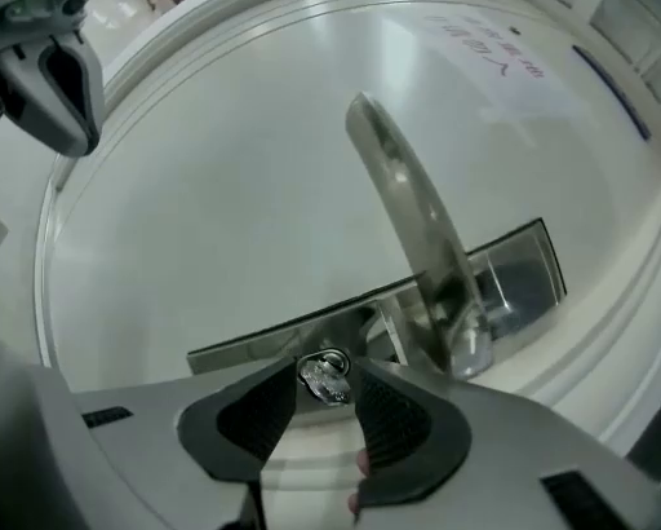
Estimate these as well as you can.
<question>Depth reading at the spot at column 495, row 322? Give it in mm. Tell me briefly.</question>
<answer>About 110 mm from the camera.</answer>
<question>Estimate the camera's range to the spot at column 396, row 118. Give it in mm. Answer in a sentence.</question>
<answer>That's 143 mm.</answer>
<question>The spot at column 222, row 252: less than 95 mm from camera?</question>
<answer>No</answer>
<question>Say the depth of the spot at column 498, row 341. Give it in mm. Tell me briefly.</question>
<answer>109 mm or so.</answer>
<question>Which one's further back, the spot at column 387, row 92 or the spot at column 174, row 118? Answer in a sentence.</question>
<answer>My answer is the spot at column 174, row 118.</answer>
